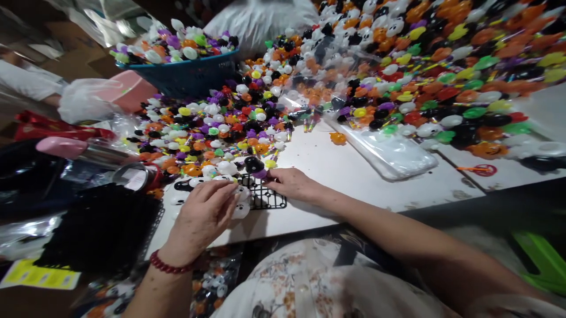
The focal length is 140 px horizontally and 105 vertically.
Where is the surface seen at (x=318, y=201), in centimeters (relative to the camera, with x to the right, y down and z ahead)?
(6.8, 9.5, 23.8)

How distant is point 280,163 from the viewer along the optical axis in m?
0.41

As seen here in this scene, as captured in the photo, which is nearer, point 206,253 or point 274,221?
point 274,221

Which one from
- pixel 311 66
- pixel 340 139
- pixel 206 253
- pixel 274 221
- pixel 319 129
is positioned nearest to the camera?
pixel 274 221

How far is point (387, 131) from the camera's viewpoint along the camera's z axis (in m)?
0.36

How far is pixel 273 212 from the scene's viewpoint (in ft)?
1.12

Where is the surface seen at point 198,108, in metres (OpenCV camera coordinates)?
(-0.253, -0.214, 0.441)

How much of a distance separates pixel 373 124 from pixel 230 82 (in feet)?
1.56

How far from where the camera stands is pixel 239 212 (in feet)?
0.83

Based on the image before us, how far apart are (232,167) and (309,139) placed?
0.825 ft

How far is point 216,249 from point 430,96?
102.9 centimetres

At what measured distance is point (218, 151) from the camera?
431 mm

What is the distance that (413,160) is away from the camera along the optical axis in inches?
12.56

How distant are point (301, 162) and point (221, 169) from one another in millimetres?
208

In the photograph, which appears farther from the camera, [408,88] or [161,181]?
[161,181]

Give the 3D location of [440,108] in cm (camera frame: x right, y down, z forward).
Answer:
(38.8, -16.2, 33.6)

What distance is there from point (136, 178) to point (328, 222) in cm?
61.1

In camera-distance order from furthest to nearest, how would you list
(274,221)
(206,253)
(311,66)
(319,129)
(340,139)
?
(206,253)
(311,66)
(319,129)
(340,139)
(274,221)

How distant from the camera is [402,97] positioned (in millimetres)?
360

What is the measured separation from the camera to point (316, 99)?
1.462ft

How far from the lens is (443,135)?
32.7 centimetres

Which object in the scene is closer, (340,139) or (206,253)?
(340,139)

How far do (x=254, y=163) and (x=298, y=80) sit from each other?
490 mm
